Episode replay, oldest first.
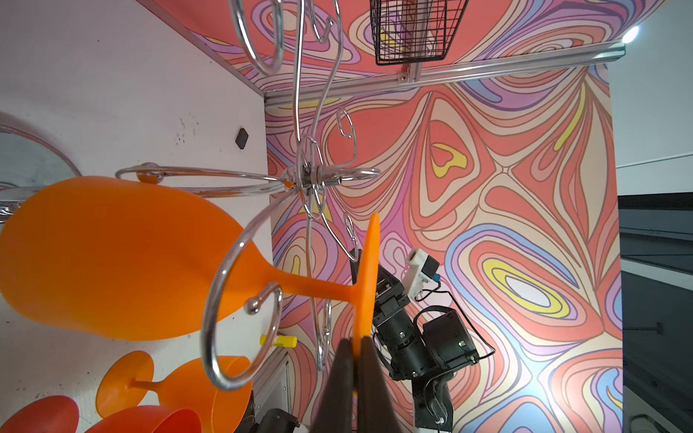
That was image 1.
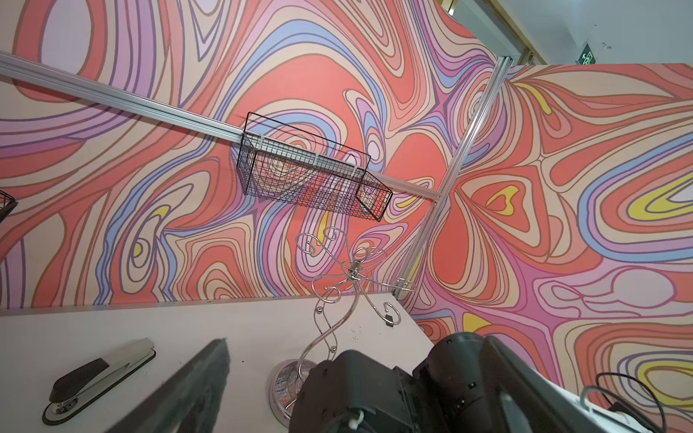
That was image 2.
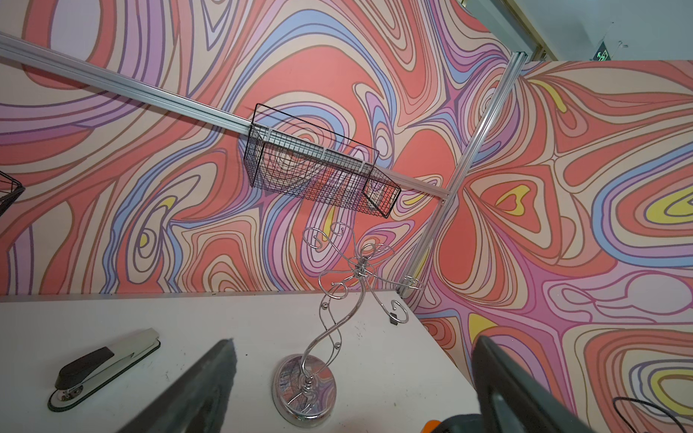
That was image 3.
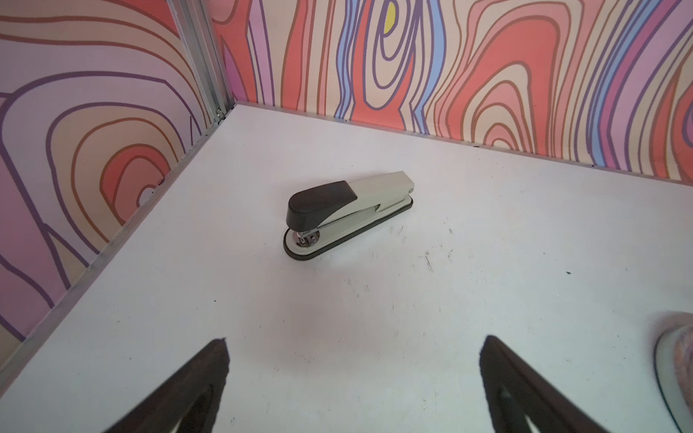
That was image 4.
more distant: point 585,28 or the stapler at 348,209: Point 585,28.
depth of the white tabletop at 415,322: 0.229 metres.
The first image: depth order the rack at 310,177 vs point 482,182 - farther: Point 482,182.
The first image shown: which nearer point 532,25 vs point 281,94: Point 532,25.
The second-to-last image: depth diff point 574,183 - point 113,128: 0.187 metres.
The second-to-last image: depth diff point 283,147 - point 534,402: 0.539 metres.
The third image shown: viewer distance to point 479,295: 0.868 metres.
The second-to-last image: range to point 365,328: 0.834 metres.
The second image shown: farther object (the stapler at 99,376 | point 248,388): Point 248,388.
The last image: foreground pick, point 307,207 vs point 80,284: Point 307,207.
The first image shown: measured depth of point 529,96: 0.671 metres.
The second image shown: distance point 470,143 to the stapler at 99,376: 1.158 metres.
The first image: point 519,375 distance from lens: 0.695 metres.
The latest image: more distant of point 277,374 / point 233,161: Point 233,161.
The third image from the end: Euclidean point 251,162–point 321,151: 0.202 metres.
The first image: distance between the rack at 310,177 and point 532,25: 0.695 metres.
